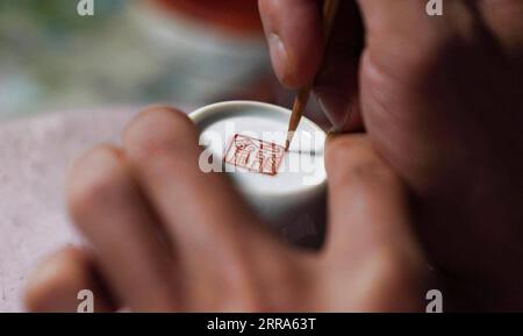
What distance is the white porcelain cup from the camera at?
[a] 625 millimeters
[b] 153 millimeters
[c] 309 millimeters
[c] 309 millimeters
